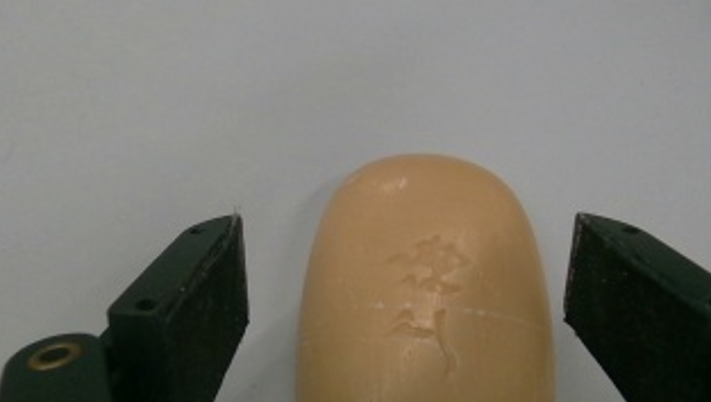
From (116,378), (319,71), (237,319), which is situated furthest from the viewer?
(319,71)

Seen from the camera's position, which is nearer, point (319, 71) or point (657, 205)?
point (657, 205)

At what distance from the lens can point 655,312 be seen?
7.3cm

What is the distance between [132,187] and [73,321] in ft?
0.141

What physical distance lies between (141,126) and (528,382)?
0.457 feet

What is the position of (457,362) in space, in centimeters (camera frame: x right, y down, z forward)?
(2.1, 3.3, 9.9)

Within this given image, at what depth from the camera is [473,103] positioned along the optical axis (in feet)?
0.545

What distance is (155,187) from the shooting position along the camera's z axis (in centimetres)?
15.1

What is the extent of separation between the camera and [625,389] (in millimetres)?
80

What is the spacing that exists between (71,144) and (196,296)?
0.379 ft

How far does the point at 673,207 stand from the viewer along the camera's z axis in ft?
0.471

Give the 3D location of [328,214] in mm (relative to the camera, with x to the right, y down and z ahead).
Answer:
(-7, 4, 125)

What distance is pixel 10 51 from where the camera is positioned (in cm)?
18.4

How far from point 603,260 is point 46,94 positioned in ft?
0.596

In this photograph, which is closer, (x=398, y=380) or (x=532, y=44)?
(x=398, y=380)

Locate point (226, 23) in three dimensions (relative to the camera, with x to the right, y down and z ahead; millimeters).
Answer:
(-50, -68, 190)

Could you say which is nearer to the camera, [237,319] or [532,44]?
[237,319]

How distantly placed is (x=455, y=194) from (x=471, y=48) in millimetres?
81

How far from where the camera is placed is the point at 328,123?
16.3 cm

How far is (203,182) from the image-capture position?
0.498ft

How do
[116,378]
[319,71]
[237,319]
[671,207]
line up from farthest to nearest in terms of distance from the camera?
[319,71], [671,207], [237,319], [116,378]

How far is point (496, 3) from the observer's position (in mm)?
192
